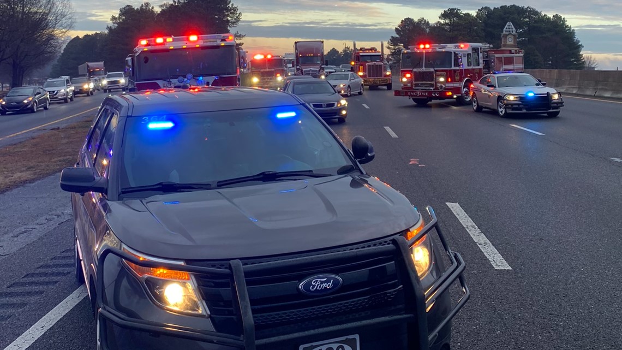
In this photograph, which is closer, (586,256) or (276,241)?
(276,241)

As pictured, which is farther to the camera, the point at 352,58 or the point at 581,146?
the point at 352,58

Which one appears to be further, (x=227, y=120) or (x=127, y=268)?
(x=227, y=120)

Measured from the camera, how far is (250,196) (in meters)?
4.02

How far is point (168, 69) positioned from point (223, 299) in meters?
18.1

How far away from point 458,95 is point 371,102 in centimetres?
542

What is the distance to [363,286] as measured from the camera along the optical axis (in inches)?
127

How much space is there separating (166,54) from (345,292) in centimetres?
1831

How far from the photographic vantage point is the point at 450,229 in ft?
24.8

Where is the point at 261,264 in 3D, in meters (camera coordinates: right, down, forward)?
(-0.23, 0.41, 3.05)

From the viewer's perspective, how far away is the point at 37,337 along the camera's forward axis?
483cm

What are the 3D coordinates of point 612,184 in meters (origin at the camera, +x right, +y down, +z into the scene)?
(4.67, 0.14, 10.27)

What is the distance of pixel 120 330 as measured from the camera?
10.4 feet

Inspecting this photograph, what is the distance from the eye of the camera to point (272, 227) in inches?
133

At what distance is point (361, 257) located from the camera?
10.5 feet

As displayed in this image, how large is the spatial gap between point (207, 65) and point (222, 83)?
2.71ft

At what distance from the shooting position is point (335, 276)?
10.4 ft

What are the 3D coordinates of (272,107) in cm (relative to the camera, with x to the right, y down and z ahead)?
(-30, -53, 517)

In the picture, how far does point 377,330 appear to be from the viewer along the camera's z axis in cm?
317

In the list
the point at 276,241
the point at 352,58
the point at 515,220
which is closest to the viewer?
the point at 276,241

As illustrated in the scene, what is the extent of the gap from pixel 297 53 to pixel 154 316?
51347mm

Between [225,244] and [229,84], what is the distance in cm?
1805

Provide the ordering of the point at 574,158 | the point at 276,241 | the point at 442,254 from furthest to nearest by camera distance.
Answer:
the point at 574,158 → the point at 442,254 → the point at 276,241
